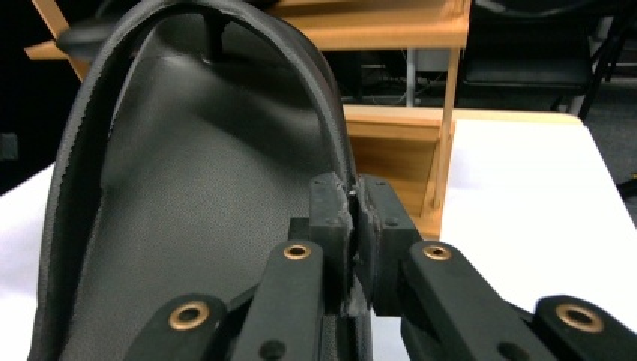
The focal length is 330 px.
Estimate the camera's range to pixel <60, 300>. Answer in a sentence.
=> It's roughly 15.9 cm from the lens.
Estimate the camera's range to pixel <290, 92>. Answer in a sentence.
=> It's roughly 17.4 cm from the lens.
Estimate the camera's range to pixel <84, 256>. Answer in a sentence.
=> It's roughly 16.7 cm from the lens.
Estimate the camera's range to pixel <359, 133>. Answer in a sentence.
=> It's roughly 48.3 cm from the lens.
Estimate the camera's range to pixel <329, 146>. Answer in a sentence.
=> It's roughly 11.5 cm from the lens.
Estimate the camera's range to pixel <481, 215>. Answer in a sentence.
=> It's roughly 33.1 cm from the lens.
